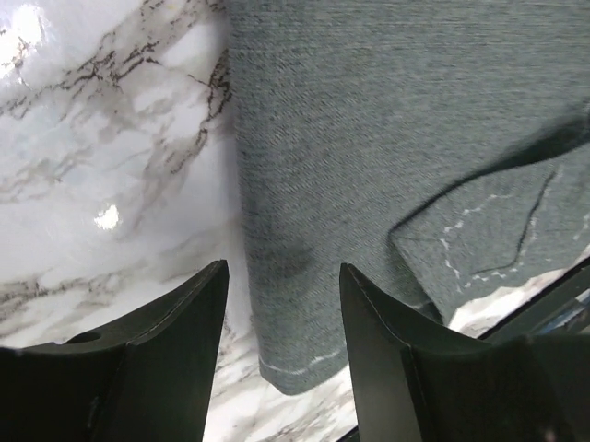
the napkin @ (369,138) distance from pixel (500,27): 7.1 centimeters
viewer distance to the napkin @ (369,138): 15.5 centimeters
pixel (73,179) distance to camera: 12.5 centimeters
